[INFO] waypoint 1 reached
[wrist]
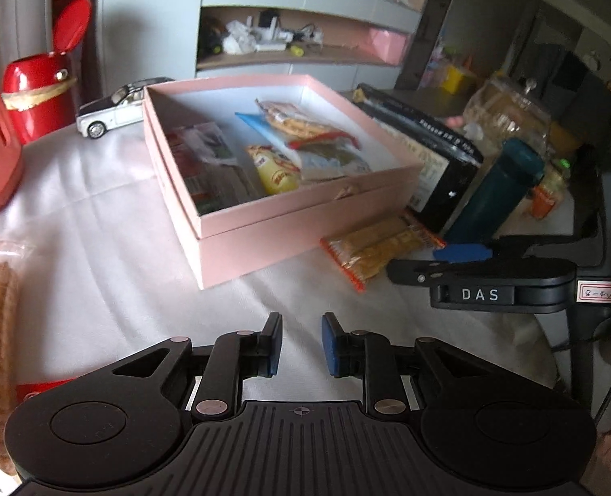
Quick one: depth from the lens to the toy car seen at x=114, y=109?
It's about 26.8 cm away.
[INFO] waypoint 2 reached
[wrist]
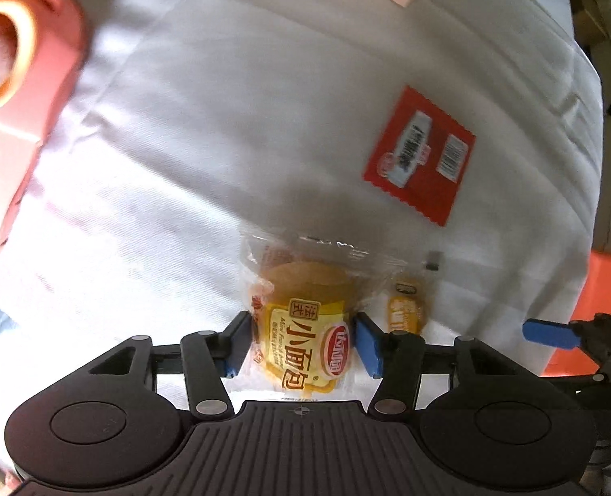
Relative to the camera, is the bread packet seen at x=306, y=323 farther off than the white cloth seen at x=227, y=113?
no
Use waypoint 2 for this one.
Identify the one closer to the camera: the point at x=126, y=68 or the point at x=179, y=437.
the point at x=179, y=437
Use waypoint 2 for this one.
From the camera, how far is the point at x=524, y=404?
Approximately 5.1 cm.
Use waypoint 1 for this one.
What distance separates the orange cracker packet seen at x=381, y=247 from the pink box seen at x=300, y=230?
7.1 cm or so.
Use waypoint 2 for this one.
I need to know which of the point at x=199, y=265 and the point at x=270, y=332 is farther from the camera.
The point at x=199, y=265 is farther.
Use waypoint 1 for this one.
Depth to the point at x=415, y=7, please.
165.9 cm, roughly.
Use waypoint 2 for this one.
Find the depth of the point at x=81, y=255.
14.7 cm.
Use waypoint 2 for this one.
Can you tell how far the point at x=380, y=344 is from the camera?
Estimated at 10.3 cm.
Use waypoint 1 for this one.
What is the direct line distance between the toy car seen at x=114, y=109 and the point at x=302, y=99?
It's about 22.7 cm.
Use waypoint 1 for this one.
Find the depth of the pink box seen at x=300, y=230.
About 20.7 cm.
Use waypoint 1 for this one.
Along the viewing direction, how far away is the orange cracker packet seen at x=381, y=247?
Roughly 23.6 cm from the viewpoint.
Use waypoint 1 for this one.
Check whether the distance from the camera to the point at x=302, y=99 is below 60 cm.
yes
